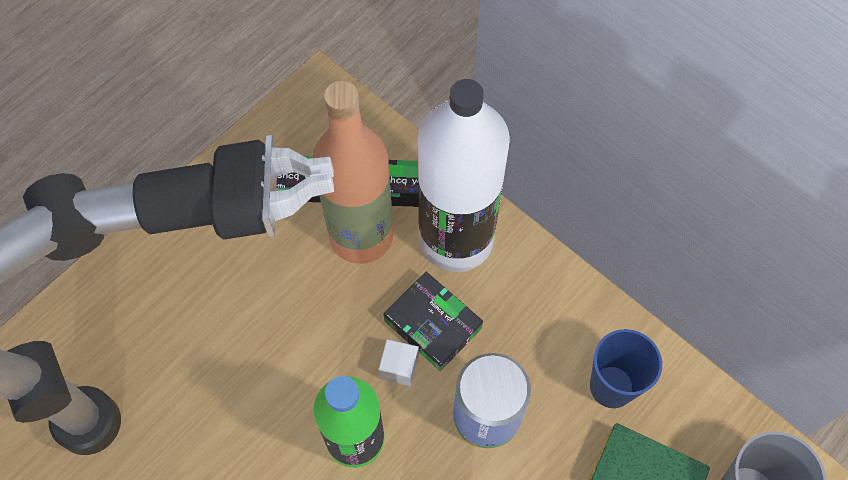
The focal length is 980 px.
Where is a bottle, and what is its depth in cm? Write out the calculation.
Location: (350, 421)
Edges: (318, 427), (380, 416)
Size in the image = √((380 − 318)² + (427 − 416)²) = 63 px
Actual size ≈ 5.9 cm
Depth = focal length × actual size / size in the image = 980 × 5.9 / 63 = 91.8 cm
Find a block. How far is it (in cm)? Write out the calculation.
Location: (398, 362)
Edges: (393, 381), (403, 343)
Size in the image = √((403 − 393)² + (381 − 343)²) = 39 px
Actual size ≈ 4.2 cm
Depth = focal length × actual size / size in the image = 980 × 4.2 / 39 = 105.5 cm
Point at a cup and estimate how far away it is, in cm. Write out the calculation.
Location: (624, 367)
Edges: (621, 406), (632, 330)
Size in the image = √((632 − 621)² + (406 − 330)²) = 77 px
Actual size ≈ 8.1 cm
Depth = focal length × actual size / size in the image = 980 × 8.1 / 77 = 103.1 cm
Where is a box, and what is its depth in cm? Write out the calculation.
Location: (433, 320)
Edges: (403, 293), (463, 347)
Size in the image = √((463 − 403)² + (347 − 293)²) = 81 px
Actual size ≈ 9.1 cm
Depth = focal length × actual size / size in the image = 980 × 9.1 / 81 = 110.1 cm
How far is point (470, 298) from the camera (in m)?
1.116
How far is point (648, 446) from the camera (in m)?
1.010
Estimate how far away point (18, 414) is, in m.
0.879
